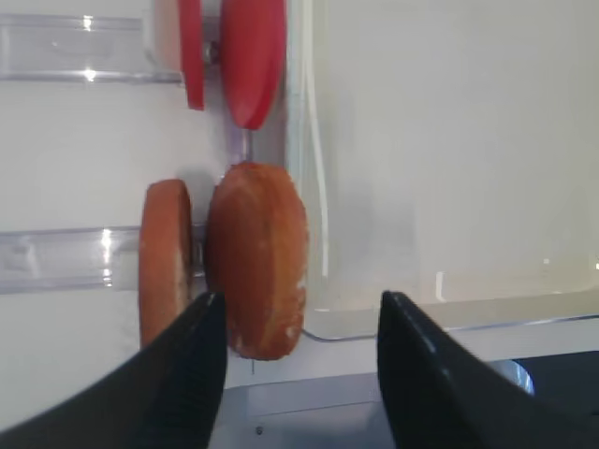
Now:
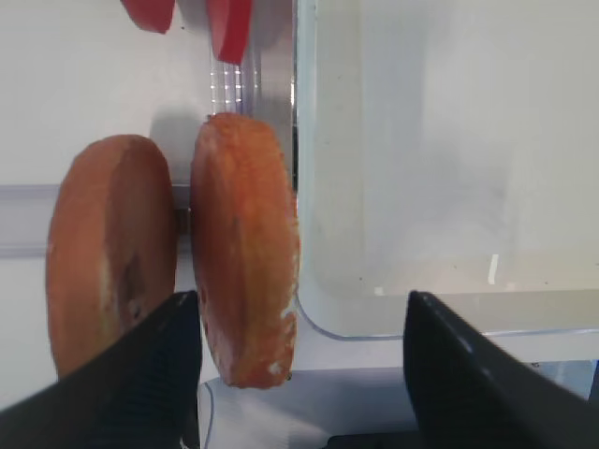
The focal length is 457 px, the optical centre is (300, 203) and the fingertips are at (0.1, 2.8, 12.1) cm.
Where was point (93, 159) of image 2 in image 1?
[163, 190]
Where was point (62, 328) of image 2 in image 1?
[151, 299]
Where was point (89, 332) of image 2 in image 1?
[169, 300]
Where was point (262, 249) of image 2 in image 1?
[287, 239]
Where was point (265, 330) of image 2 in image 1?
[287, 297]
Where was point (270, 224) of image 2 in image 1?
[290, 223]
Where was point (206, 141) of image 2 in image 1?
[233, 181]
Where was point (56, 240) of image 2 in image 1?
[147, 240]
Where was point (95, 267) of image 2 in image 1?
[174, 256]
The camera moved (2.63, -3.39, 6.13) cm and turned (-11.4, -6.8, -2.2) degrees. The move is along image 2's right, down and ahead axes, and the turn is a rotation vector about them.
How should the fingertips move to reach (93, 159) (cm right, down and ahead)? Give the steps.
Same point in image 1: (163, 190)
Lens distortion: small
With the camera's turn undone = (163, 190) rotated by (11.4, 6.8, 2.2) degrees = (220, 95)
Shift in x = 220 − 93 = 127 px
Pixels from centre = 220 − 300 = -80 px
Depth = (focal length × move right − pixels from centre × move ahead) ÷ shift = (457 × 2.63 − (-80) × 6.13) ÷ 127 = (1201.91 − (-490.4)) ÷ 127 = 1692.31 ÷ 127 = 13.3 cm
Right of the camera = (x − centre x) × depth ÷ focal length = (93 − 300) × 13.3 ÷ 457 = -6.0 cm
Down from the camera = (y − centre y) × depth ÷ focal length = (159 − 203) × 13.3 ÷ 457 = -1.3 cm
Offset = (right, down, depth) − fingertips = (-6.0, -1.3, 13.3) − (0.1, 2.8, 12.1) = (-6.1, -4.1, 1.2) cm
Is that point where the fingertips would close? no
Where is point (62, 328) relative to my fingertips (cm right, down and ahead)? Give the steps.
Same point in image 1: (151, 299)
Lens distortion: small
With the camera's turn undone = (151, 299) rotated by (11.4, 6.8, 2.2) degrees = (210, 201)
Shift in x = 210 − 62 = 148 px
Pixels from centre = 210 − 300 = -90 px
Depth = (focal length × move right − pixels from centre × move ahead) ÷ shift = (457 × 2.63 − (-90) × 6.13) ÷ 148 = (1201.91 − (-551.7)) ÷ 148 = 1753.61 ÷ 148 = 11.8 cm
Right of the camera = (x − centre x) × depth ÷ focal length = (62 − 300) × 11.8 ÷ 457 = -6.1 cm
Down from the camera = (y − centre y) × depth ÷ focal length = (328 − 203) × 11.8 ÷ 457 = 3.2 cm
Offset = (right, down, depth) − fingertips = (-6.1, 3.2, 11.8) − (0.1, 2.8, 12.1) = (-6.2, 0.4, -0.3) cm
Is that point where the fingertips would close? no
